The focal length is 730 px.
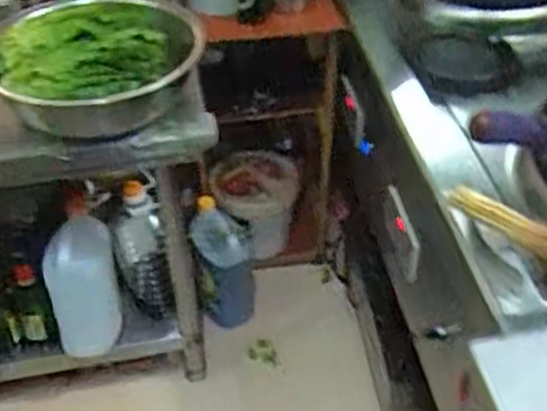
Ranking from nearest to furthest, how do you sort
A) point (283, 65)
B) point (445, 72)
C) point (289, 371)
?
point (445, 72) → point (283, 65) → point (289, 371)

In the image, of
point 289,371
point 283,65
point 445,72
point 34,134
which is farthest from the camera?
point 289,371

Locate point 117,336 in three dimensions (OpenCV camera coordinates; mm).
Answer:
(-341, 285, 1613)

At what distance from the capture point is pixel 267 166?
75.10 inches

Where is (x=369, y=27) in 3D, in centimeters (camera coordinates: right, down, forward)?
(21.0, -38.7, 157.1)

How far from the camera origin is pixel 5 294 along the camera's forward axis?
1558 millimetres

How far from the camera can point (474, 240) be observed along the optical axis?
1023mm

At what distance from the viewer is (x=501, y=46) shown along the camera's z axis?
136.8 cm

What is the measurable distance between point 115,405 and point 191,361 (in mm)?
216

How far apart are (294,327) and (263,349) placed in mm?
96

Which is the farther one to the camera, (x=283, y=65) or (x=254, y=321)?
(x=254, y=321)

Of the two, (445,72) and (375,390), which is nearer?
(445,72)

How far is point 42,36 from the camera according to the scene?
120.3 cm

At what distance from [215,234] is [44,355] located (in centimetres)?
46.6

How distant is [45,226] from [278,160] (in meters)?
0.62

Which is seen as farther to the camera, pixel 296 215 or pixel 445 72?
pixel 296 215

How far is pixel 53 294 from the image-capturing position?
1534mm

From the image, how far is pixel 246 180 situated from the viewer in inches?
73.32

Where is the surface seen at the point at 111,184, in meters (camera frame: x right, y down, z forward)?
(-0.345, -0.044, 1.558)

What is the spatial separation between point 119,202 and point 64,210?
0.12 m

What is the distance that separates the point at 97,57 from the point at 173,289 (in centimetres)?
65.5

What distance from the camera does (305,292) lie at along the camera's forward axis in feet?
6.30

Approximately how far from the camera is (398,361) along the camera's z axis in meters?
1.75
